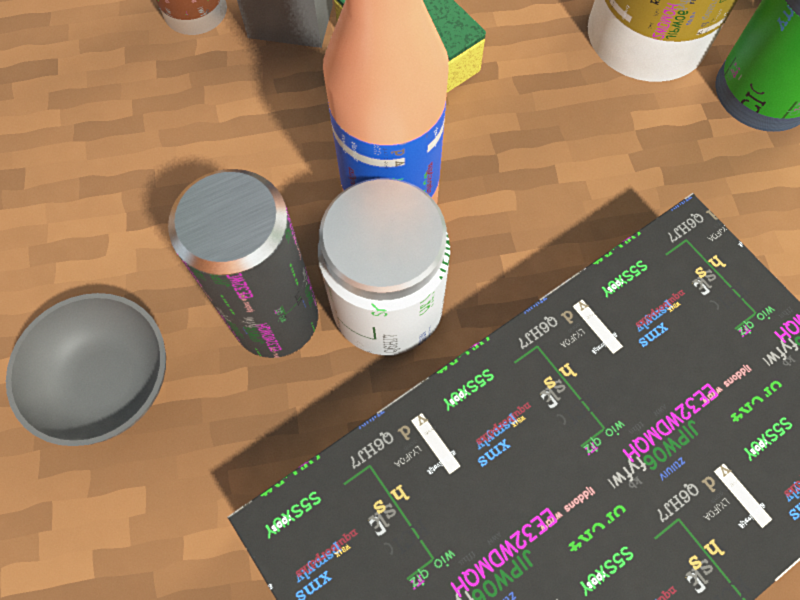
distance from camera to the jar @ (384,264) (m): 0.344
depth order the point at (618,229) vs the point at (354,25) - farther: point at (618,229)
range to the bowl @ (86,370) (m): 0.426
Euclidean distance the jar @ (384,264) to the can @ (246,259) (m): 0.068
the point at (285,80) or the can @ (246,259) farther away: point at (285,80)
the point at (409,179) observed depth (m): 0.386
